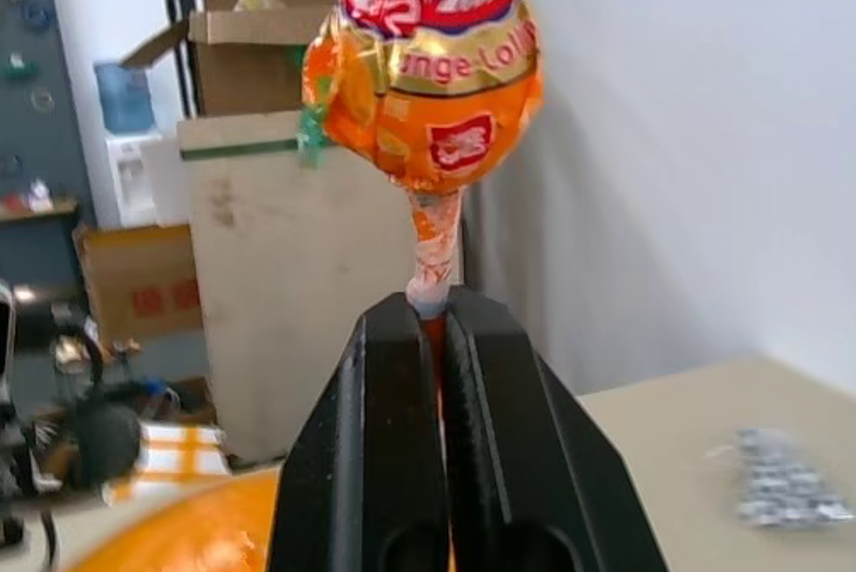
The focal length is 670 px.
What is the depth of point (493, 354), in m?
0.077
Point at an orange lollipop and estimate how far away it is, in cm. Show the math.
Position in the image: (427, 64)
Edge pixels: (304, 62), (504, 159)
Apparent span = sqrt((504 - 304)^2 + (159 - 62)^2) = 222 px
True span ≈ 3.0 cm
Depth = focal length * true span / apparent span = 670 * 3.0 / 222 = 9.1 cm
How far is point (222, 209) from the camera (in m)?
0.962
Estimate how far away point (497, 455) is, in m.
0.063
